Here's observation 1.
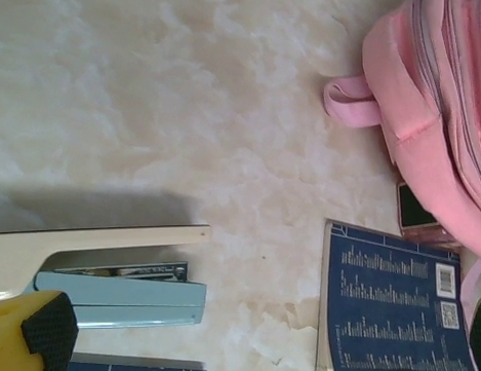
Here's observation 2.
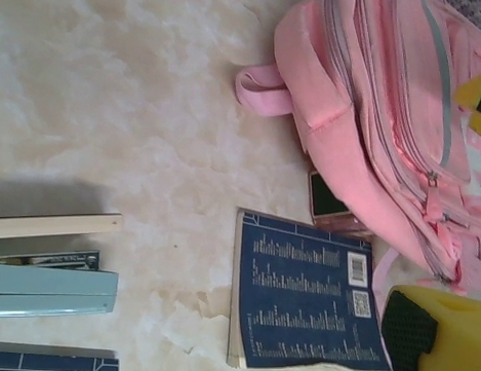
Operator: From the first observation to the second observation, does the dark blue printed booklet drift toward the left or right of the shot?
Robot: left
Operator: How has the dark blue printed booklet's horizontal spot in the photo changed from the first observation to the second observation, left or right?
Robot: left
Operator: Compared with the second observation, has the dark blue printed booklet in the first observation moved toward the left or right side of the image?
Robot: right
